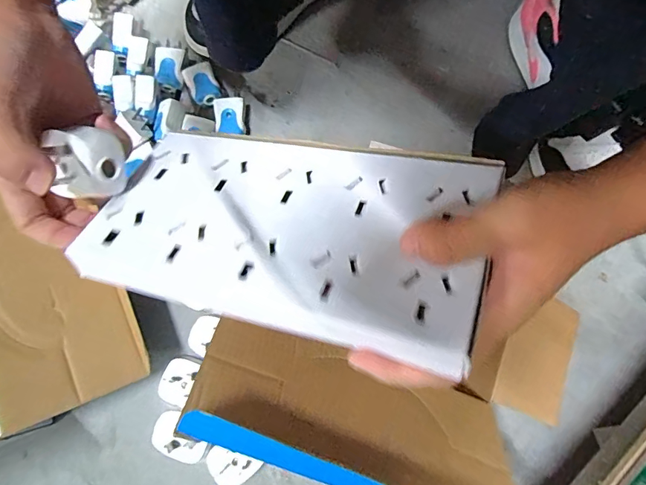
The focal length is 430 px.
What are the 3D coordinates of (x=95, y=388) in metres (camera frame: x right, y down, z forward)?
(-0.187, 0.120, 0.356)

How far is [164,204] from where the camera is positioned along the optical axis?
25.0 cm

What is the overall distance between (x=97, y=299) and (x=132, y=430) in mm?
123

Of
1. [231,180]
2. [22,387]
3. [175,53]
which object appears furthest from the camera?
[175,53]

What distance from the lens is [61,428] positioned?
1.267 feet

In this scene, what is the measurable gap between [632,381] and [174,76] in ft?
1.791

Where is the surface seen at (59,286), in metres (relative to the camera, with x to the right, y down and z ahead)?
(-0.227, 0.038, 0.373)

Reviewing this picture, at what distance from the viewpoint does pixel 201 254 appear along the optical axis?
225 mm

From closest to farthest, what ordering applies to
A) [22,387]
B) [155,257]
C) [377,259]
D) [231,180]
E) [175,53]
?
[377,259]
[155,257]
[231,180]
[22,387]
[175,53]

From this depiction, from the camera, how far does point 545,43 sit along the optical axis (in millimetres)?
400

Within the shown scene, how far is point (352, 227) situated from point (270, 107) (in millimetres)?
296

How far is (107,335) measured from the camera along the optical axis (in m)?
0.370

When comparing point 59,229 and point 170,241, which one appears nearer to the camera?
point 170,241

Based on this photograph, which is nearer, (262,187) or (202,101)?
(262,187)

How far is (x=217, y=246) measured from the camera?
0.225 metres

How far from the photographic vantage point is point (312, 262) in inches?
8.19

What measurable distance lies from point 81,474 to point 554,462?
0.426 m

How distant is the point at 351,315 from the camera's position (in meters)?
0.189

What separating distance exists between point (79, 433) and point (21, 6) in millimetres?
340

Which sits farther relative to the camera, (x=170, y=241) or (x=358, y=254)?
(x=170, y=241)

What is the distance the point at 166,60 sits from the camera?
0.449 m

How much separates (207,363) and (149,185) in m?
0.111

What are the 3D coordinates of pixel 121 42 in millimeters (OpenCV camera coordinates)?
(-210, -209, 452)
